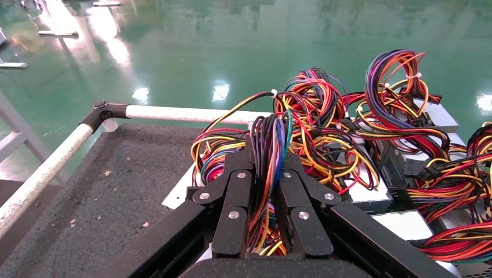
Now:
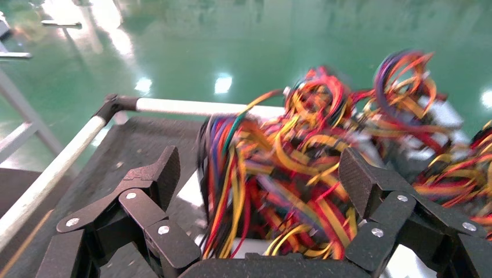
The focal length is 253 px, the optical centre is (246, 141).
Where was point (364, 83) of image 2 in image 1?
[360, 89]
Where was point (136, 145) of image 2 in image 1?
[125, 152]
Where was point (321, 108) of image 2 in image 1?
[310, 111]
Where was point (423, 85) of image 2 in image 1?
[415, 87]
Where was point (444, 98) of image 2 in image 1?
[438, 101]
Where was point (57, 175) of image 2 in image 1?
[40, 185]
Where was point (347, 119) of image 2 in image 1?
[338, 123]
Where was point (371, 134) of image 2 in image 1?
[364, 138]
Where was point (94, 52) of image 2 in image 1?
[91, 61]
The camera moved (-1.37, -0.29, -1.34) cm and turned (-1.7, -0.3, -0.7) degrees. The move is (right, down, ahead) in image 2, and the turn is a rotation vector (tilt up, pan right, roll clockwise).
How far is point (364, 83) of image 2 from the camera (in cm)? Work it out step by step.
Same point in image 1: (360, 89)
Lens distortion: small
Without the rotation = (360, 89) rotated by (1.7, 0.3, 0.7) degrees = (363, 82)
Disparity in x = 363 - 364 = -1 px, too small to triangulate
Depth by eye ≈ 187.4 cm
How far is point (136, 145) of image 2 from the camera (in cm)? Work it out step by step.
Same point in image 1: (125, 152)
Lens distortion: small
Without the rotation = (125, 152) rotated by (1.7, 0.3, 0.7) degrees = (127, 143)
Disparity in x = 127 - 136 = -9 px, too small to triangulate
Depth by eye ≈ 54.1 cm
